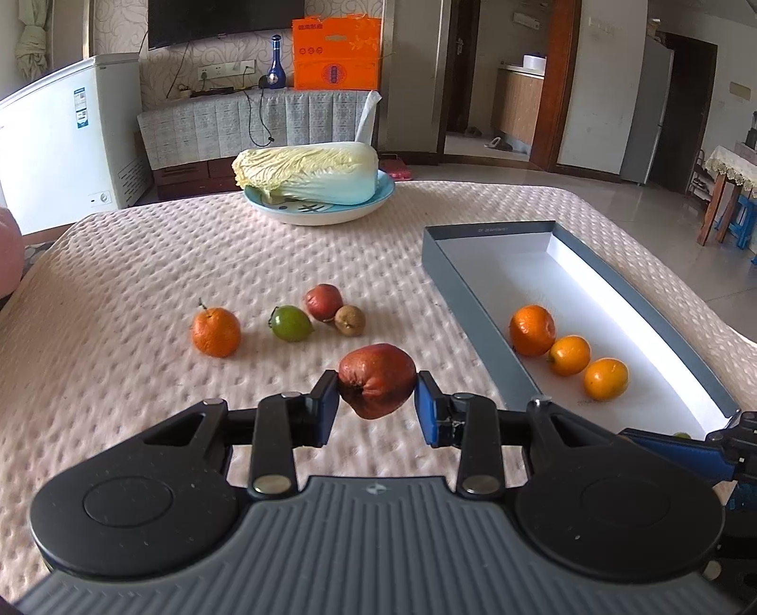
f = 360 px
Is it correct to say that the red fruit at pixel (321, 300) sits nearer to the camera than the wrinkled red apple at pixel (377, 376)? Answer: no
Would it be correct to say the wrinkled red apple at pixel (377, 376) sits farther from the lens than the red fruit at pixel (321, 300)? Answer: no
